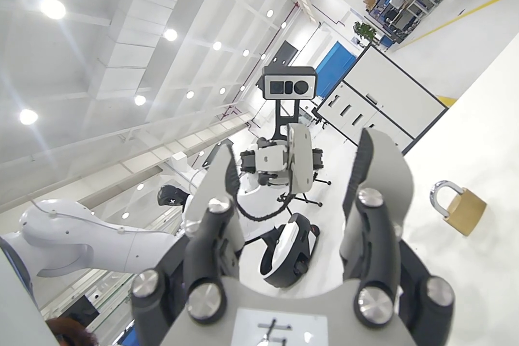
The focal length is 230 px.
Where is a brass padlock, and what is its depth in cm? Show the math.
Position in the image: (466, 209)
Edge pixels: (444, 219), (467, 189)
Size in the image = sqrt((467 - 444)**2 + (219 - 189)**2) = 38 px
Actual size ~ 4.3 cm
Depth = focal length * actual size / size in the image = 230 * 4.3 / 38 = 26.0 cm
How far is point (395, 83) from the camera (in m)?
1.864
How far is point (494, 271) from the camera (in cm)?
20.2
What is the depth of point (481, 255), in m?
0.222
